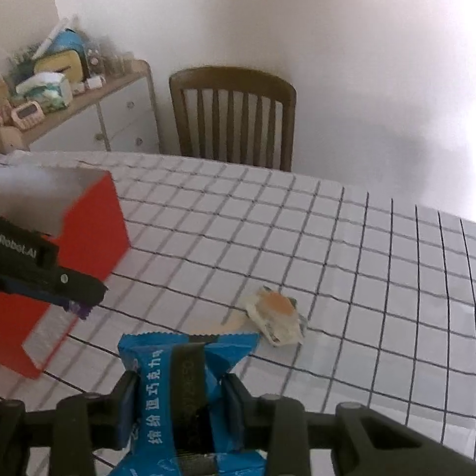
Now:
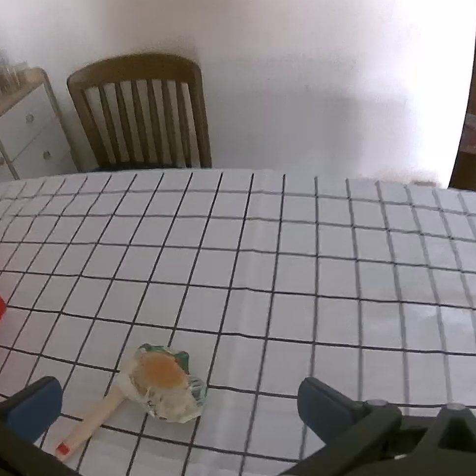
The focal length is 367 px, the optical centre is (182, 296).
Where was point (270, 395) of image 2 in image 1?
[352, 341]
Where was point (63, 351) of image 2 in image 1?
[186, 287]
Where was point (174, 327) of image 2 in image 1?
[281, 284]
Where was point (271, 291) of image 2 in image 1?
[355, 272]
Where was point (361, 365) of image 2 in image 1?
[417, 334]
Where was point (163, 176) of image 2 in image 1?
[271, 174]
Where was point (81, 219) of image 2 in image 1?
[199, 193]
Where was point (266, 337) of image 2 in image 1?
[351, 302]
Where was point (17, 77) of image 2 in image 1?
[123, 65]
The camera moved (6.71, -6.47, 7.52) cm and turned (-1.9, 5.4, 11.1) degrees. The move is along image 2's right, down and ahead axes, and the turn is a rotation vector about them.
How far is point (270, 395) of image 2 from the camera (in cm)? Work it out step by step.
Match in image 1: (352, 341)
Lens distortion: too large to triangulate
Depth by eye ≈ 24.2 cm
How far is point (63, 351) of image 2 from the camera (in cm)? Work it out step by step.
Match in image 1: (186, 287)
Lens distortion: too large to triangulate
Depth by eye ≈ 29.7 cm
